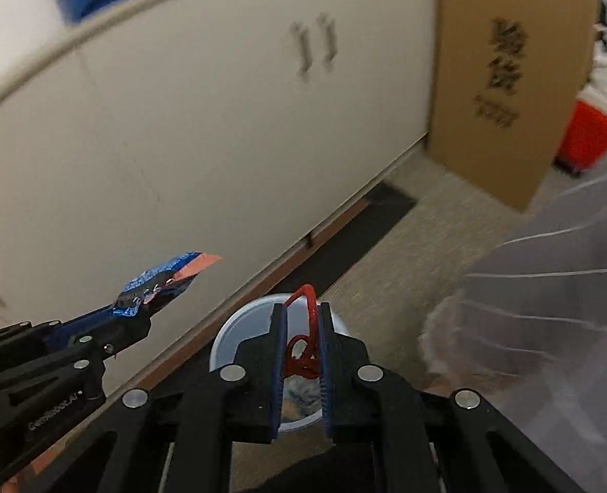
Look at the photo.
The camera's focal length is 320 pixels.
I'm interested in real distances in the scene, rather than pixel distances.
The distance from point [396, 242] to point [216, 29] is 74 cm.
distance from point [346, 421] to point [50, 256] is roughly 52 cm
In this photo, of point [216, 29] and point [346, 421], the one closer to the camera is point [346, 421].
Point [89, 194] and point [130, 181] are 7 cm apart.
Point [50, 256] is at a depth of 39 cm.
Comparing point [89, 194] and point [396, 242], the smaller distance from the camera belongs to point [89, 194].
The image puts point [542, 126] at a depth of 66 cm.
The image puts point [130, 181] at a depth of 43 cm.
